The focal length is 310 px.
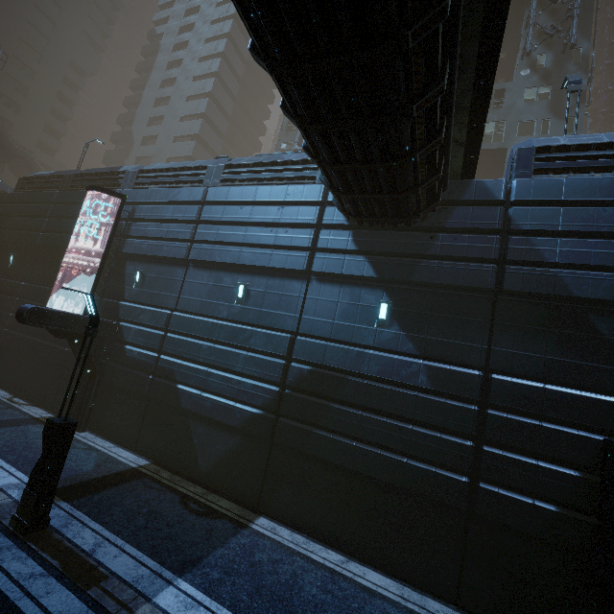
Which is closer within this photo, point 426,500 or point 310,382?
point 426,500

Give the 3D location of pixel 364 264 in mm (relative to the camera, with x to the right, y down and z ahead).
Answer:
(1955, -1462, 10516)

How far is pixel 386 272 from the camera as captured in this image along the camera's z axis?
10.2 meters

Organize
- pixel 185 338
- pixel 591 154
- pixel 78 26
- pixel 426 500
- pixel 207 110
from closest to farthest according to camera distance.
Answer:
pixel 426 500 → pixel 591 154 → pixel 185 338 → pixel 207 110 → pixel 78 26

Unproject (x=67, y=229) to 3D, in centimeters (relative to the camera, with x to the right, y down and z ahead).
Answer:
(-1377, -444, 1766)

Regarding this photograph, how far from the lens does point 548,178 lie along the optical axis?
354 inches

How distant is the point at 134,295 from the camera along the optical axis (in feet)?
48.1

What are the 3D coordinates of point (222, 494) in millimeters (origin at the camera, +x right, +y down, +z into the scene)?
(-2975, 6572, 10758)

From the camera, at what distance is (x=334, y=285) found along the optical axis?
10977 millimetres

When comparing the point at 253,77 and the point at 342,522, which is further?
the point at 253,77

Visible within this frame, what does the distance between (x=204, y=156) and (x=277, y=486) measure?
131 feet

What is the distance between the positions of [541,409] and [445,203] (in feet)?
21.5

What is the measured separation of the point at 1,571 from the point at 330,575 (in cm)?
706

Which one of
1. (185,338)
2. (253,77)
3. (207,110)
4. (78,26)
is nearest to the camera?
(185,338)

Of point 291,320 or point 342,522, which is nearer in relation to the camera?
point 342,522

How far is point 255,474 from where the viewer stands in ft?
34.3

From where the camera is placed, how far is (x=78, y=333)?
42.1 feet

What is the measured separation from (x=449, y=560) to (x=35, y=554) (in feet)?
32.0

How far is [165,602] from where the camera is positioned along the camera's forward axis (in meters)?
6.10

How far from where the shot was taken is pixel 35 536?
6988mm

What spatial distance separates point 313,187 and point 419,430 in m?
9.30

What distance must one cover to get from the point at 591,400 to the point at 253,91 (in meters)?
53.4

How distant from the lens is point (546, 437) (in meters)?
7.68
